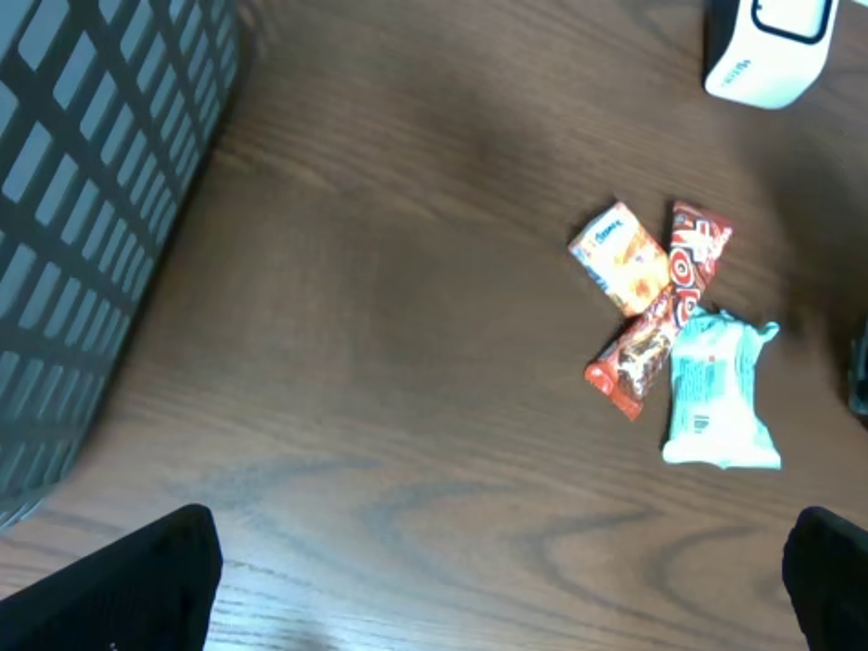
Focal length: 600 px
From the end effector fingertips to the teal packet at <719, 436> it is 14.8 inches.
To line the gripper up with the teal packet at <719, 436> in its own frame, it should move 6.3 inches to the right and 7.4 inches down.
